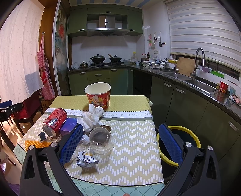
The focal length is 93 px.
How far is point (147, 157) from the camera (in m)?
0.233
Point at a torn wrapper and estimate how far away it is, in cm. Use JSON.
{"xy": [86, 160], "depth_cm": 18.2}
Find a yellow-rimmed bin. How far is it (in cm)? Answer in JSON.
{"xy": [188, 135], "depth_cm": 35.3}
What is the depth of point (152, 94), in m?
1.224
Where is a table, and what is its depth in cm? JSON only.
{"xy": [132, 151], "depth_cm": 26.2}
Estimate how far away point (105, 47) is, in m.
2.082
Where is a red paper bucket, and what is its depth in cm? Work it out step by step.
Pixel: (98, 95)
Opposite edges: (85, 93), (109, 96)
Span in pixels = sqrt((109 - 85)**2 + (96 - 93)**2) = 24 px
Real span ~ 11.8 cm
Distance = focal length * real span / span in pixels = 93 * 11.8 / 24 = 45.7 cm
